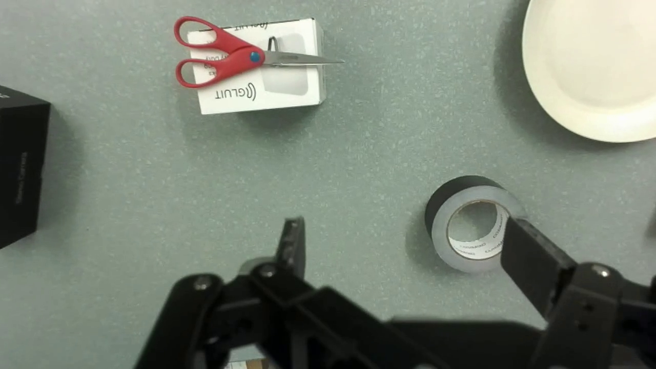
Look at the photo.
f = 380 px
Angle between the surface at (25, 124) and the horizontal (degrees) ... 88
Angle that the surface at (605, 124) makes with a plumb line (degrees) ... 49
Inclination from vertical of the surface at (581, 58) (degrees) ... 88
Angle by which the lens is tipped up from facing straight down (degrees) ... 17
